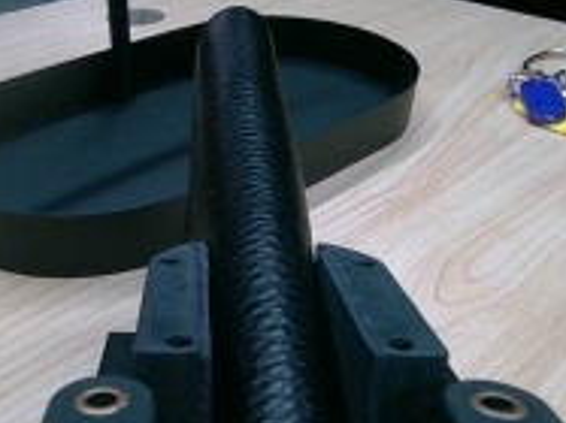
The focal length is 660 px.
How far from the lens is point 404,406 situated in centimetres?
7.9

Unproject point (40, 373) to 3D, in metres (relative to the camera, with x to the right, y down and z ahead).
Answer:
(-0.084, 0.056, 0.216)

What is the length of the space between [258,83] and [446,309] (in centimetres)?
12.8

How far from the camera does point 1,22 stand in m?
0.533

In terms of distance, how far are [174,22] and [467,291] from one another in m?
0.376

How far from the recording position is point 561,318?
0.866 ft

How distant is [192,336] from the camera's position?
79mm

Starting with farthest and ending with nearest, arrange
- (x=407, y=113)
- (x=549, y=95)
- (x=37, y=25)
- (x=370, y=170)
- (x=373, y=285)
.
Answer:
(x=37, y=25)
(x=549, y=95)
(x=407, y=113)
(x=370, y=170)
(x=373, y=285)

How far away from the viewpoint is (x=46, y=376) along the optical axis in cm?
21.5

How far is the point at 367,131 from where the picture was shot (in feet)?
1.159

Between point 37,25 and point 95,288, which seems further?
point 37,25

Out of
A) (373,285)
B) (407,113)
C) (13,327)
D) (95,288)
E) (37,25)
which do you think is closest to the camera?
(373,285)

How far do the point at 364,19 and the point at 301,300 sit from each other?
517mm

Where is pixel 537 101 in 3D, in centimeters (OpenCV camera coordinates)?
(15.1, -6.5, 42.4)

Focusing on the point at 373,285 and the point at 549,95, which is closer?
the point at 373,285

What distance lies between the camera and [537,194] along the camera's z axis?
34.5 cm

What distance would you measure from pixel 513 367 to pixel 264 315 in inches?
6.79

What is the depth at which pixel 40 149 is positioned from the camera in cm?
34.7

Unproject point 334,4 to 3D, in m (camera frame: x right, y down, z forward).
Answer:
(0.044, -0.185, 0.617)

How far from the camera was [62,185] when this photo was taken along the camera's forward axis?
12.57 inches

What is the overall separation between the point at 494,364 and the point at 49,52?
0.382 m

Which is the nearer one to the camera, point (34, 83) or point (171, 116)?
point (34, 83)
